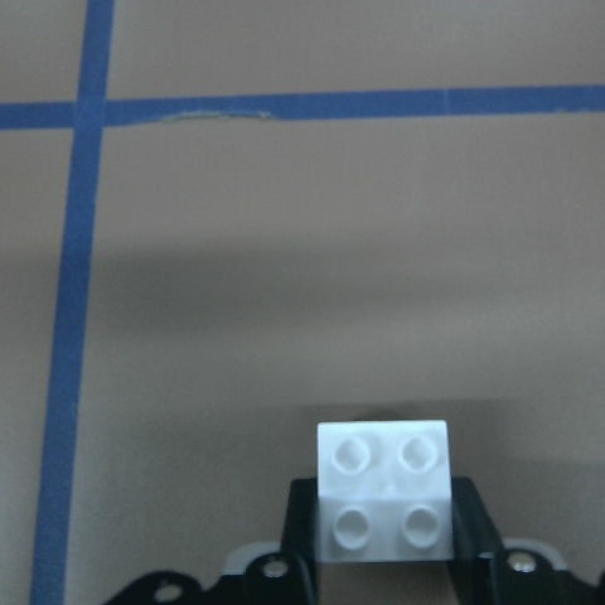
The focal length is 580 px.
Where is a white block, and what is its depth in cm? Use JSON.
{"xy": [385, 472], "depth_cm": 14.1}
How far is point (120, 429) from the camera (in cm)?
17.4
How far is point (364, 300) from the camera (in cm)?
17.9
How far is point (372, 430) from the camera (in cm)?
14.3
